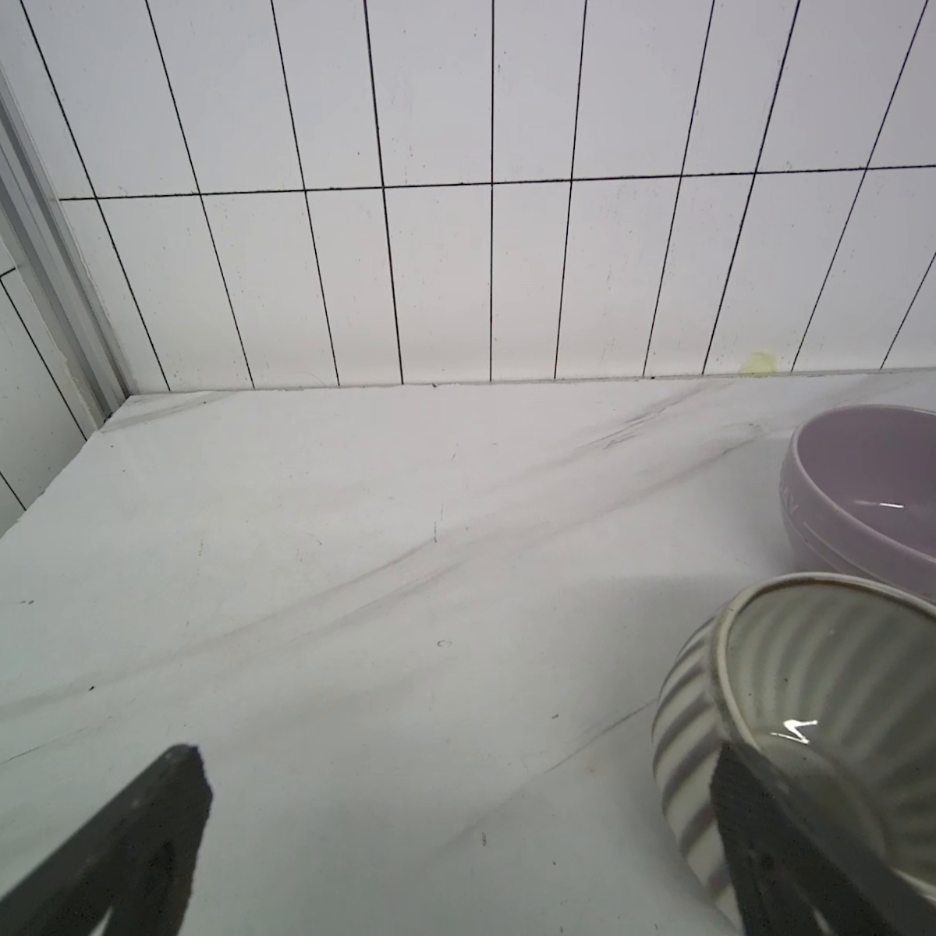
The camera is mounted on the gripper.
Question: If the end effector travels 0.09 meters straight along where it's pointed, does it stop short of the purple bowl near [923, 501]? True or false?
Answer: True.

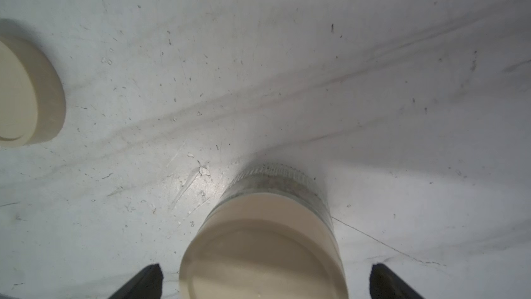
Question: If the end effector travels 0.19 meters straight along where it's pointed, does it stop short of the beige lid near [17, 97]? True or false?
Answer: False.

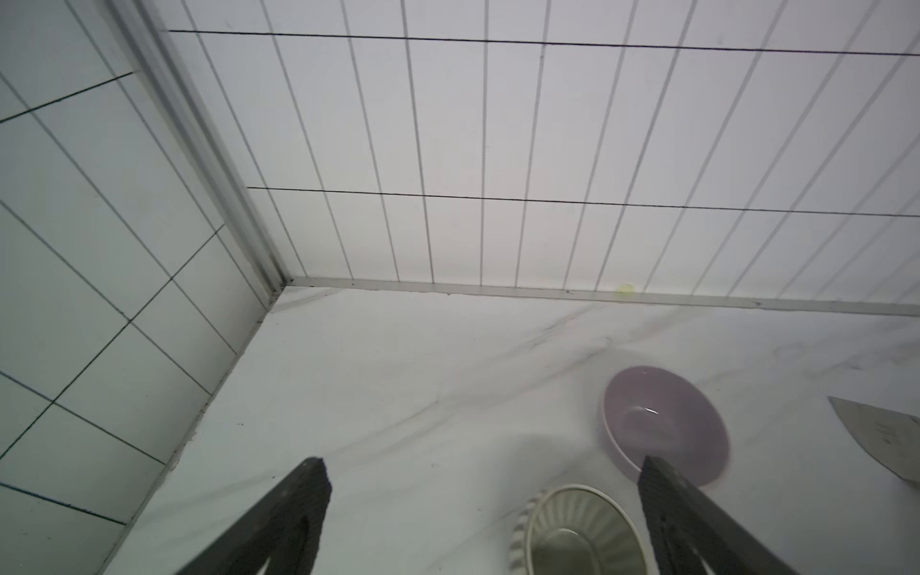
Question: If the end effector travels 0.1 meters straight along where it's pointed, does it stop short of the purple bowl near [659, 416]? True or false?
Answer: True.

